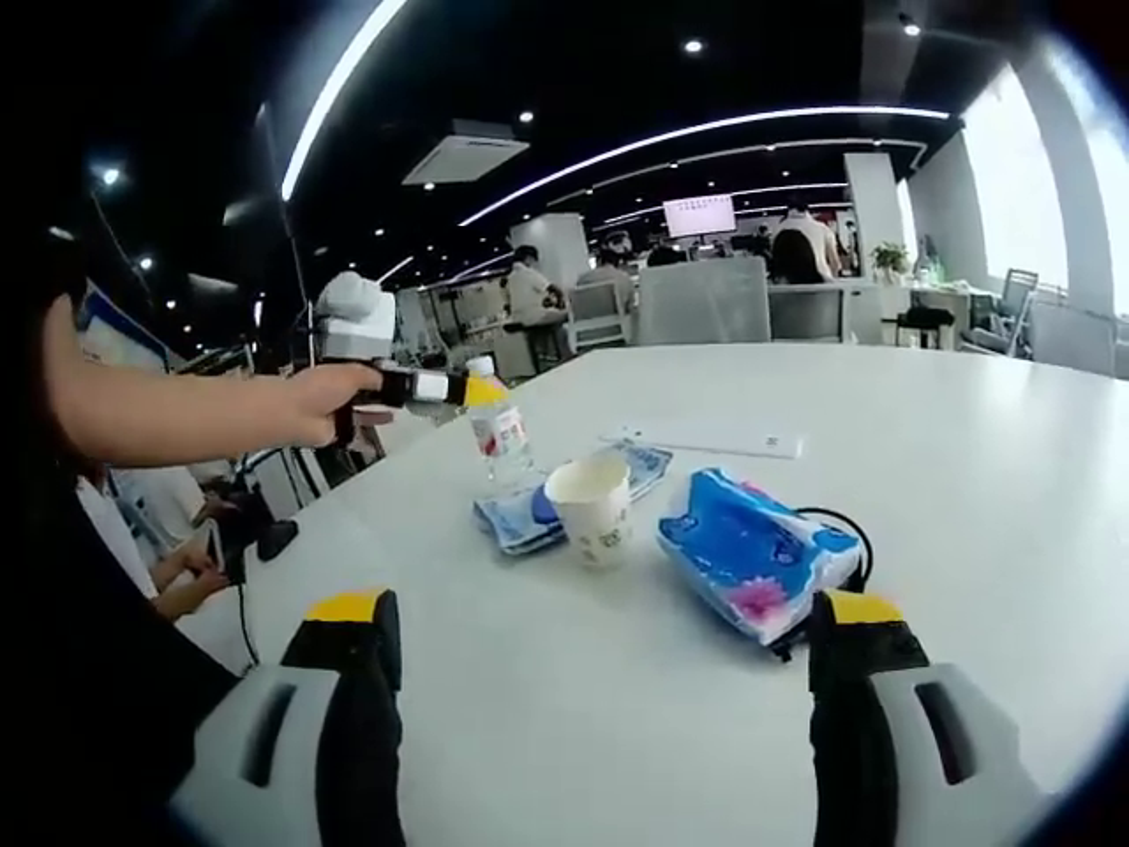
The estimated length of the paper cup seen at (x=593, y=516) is 100 millimeters.
